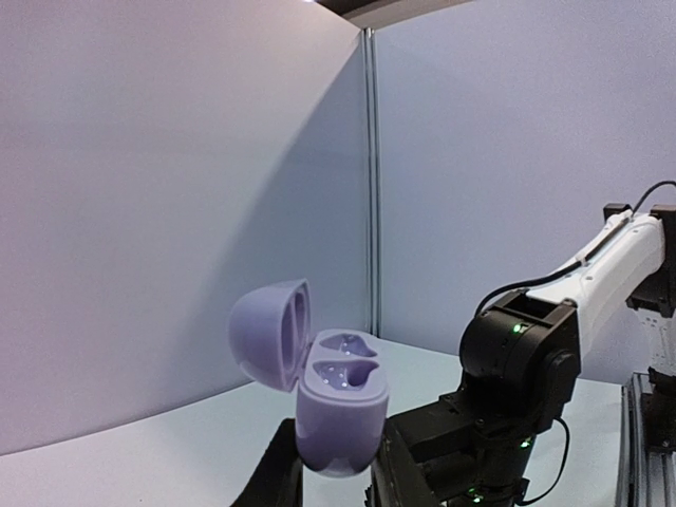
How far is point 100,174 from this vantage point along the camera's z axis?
0.489m

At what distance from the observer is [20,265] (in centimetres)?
39.7

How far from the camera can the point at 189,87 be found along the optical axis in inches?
23.26

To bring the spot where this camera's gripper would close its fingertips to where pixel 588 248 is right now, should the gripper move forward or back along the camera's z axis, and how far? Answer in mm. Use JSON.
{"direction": "forward", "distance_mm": 170}

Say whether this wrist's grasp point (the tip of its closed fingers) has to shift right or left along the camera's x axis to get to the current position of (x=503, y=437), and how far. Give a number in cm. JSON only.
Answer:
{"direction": "right", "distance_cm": 11.2}

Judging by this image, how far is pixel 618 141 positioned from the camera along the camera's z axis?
59.0 centimetres

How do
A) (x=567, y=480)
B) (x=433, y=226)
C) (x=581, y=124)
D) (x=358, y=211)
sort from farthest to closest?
(x=358, y=211) > (x=433, y=226) > (x=581, y=124) > (x=567, y=480)

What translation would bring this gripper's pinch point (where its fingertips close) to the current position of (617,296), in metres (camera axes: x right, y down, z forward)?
(0.237, -0.013, 0.144)

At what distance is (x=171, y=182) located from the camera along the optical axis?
1.932ft

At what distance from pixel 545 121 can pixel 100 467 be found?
1.083 m

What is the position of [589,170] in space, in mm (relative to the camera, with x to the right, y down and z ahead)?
(561, -171, 645)

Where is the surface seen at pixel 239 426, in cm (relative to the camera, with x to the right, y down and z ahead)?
(-16.5, 30.6, 55.5)

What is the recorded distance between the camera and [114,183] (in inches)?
20.03

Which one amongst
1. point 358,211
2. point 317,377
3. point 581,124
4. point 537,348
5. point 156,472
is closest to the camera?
point 317,377

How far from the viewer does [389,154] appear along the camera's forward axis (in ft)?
3.272

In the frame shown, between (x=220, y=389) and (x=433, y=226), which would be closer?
(x=220, y=389)

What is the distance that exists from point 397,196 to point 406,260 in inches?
7.04

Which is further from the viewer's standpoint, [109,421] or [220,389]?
[220,389]

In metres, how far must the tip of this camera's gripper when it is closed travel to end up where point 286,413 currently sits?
0.575

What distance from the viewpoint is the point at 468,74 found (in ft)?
2.657

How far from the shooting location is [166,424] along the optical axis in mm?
537

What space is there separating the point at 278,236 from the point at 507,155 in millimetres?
570

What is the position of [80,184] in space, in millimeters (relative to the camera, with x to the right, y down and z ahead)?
(-400, -101, 464)

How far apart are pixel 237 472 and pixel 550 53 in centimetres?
103.8

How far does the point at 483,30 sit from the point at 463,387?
88.8 cm

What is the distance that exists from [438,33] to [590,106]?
0.456 metres

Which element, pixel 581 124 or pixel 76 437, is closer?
pixel 76 437
